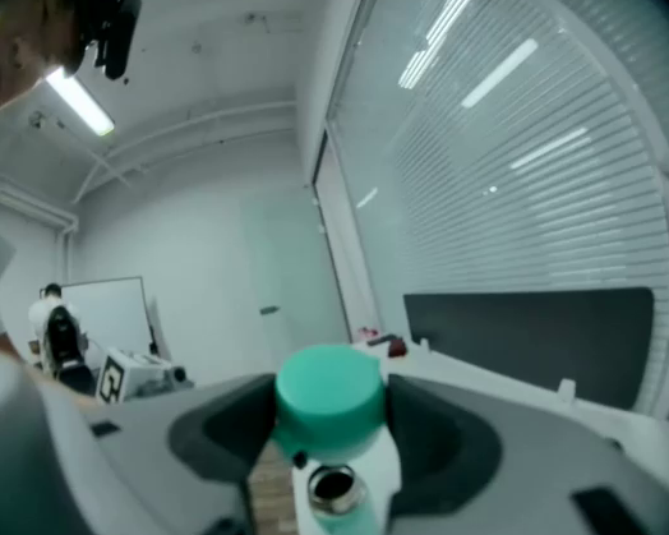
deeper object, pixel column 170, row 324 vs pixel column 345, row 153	pixel column 170, row 324
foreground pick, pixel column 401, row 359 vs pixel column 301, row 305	pixel column 401, row 359
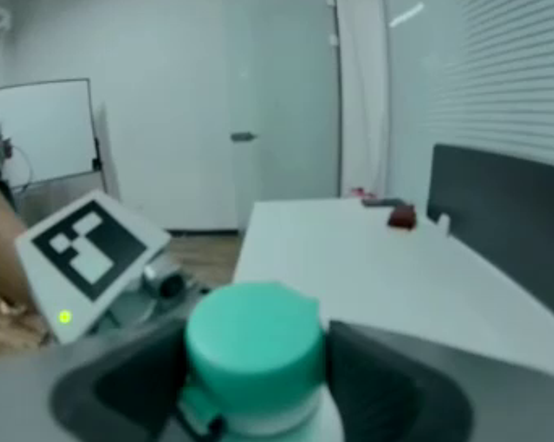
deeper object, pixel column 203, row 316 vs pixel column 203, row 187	pixel column 203, row 187
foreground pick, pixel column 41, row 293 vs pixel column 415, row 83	pixel column 41, row 293
